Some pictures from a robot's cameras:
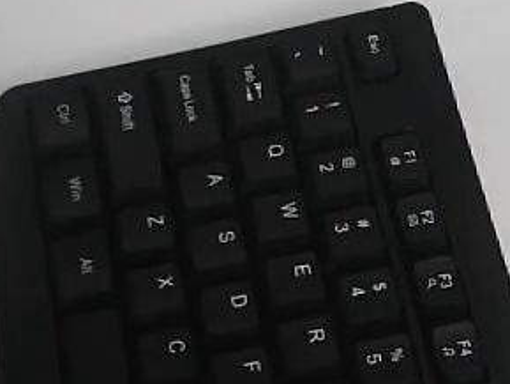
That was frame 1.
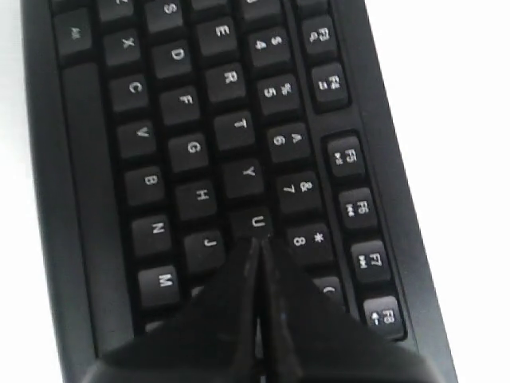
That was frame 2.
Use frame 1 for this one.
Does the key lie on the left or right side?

left

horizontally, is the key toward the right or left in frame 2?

left

